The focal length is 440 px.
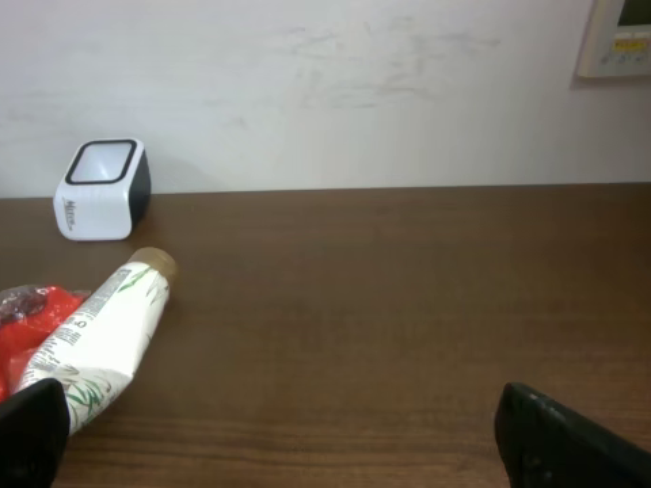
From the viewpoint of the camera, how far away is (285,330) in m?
0.370

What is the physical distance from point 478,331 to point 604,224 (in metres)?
0.278

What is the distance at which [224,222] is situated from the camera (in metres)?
0.543

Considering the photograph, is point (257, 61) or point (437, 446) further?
point (257, 61)

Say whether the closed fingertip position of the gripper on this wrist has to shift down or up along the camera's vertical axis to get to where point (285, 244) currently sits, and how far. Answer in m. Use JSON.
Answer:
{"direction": "up", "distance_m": 0.034}

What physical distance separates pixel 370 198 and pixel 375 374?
1.052 ft

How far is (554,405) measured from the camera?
0.084 metres

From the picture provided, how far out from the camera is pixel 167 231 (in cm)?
52.4

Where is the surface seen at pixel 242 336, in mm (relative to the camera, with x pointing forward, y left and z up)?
(360, 70, -77)

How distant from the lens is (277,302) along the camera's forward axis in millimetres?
402

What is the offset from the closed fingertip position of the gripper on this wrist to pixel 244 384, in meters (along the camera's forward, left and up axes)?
(0.222, 0.049, -0.068)

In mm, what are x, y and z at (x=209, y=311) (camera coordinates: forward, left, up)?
(390, 105, -61)

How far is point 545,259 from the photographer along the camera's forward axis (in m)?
0.473

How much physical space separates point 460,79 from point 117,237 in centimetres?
46.5

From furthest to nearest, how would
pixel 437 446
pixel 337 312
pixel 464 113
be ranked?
1. pixel 464 113
2. pixel 337 312
3. pixel 437 446

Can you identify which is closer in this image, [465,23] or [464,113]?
[465,23]

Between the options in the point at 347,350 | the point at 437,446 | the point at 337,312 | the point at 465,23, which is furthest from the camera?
the point at 465,23

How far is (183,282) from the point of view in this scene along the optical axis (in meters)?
0.428

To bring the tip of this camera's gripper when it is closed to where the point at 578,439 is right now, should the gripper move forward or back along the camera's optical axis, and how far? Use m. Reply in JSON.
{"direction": "back", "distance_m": 0.019}

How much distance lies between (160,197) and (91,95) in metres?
0.161

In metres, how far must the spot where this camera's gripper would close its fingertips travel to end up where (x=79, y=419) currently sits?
0.213

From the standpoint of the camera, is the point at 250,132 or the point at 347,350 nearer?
the point at 347,350

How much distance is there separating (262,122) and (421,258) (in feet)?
0.913

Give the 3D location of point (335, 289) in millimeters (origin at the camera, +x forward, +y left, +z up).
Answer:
(423, -8, -43)

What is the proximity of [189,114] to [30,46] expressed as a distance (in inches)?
8.38

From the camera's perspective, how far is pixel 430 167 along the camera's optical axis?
2.067ft

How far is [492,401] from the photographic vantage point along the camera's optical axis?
310 mm
